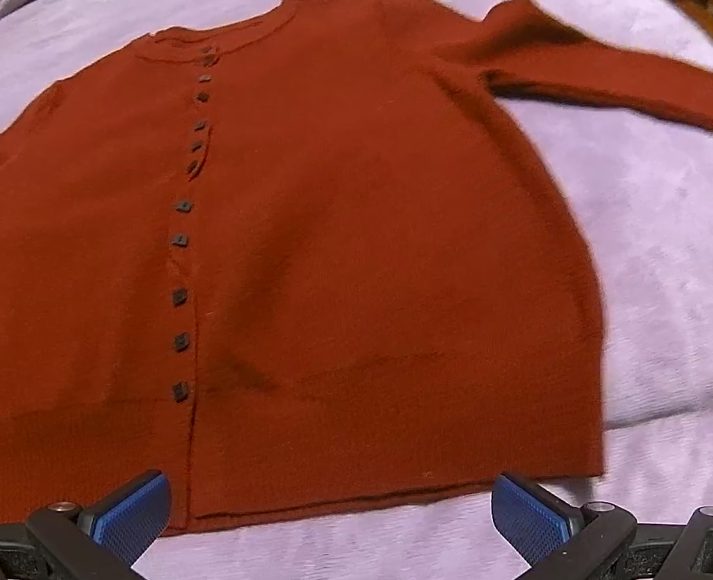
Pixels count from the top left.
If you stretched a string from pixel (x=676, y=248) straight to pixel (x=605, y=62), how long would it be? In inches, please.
Approximately 8.6 inches
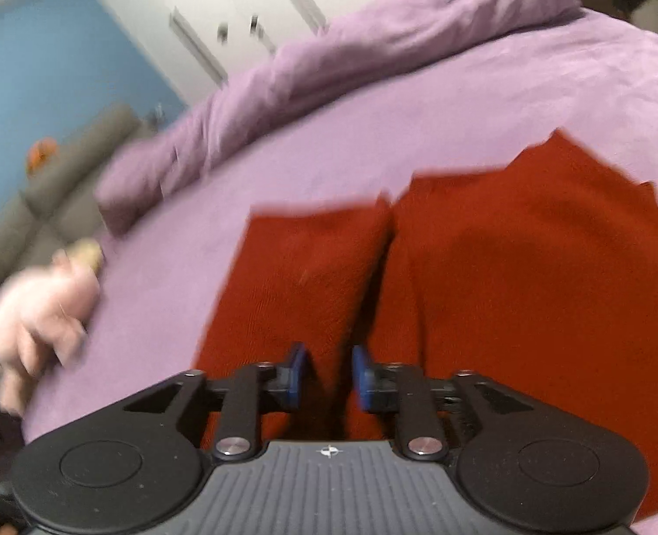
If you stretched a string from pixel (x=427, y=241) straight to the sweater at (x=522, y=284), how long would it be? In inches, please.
Approximately 2.4 inches
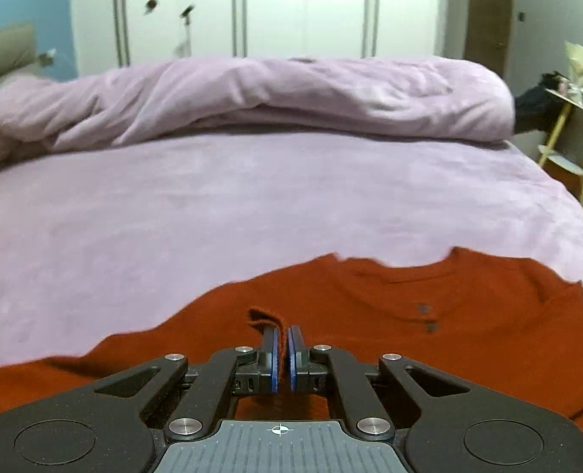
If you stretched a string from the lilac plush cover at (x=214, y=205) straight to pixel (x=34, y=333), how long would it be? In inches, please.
Approximately 11.8 inches
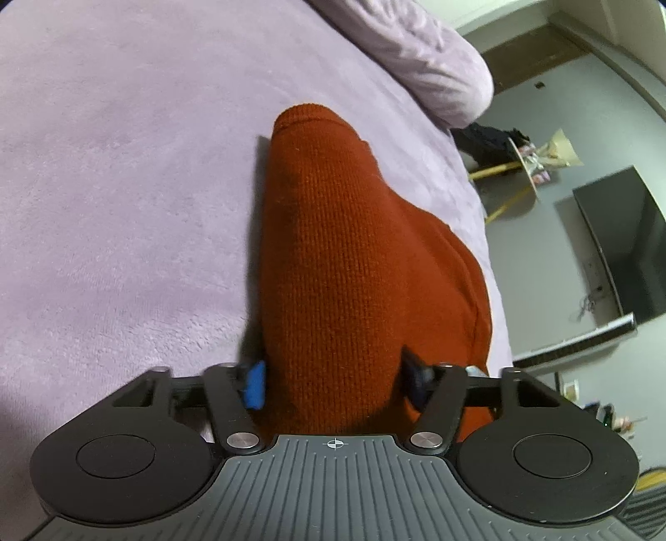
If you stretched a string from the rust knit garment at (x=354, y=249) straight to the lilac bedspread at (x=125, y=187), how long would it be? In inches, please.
Approximately 4.1 inches
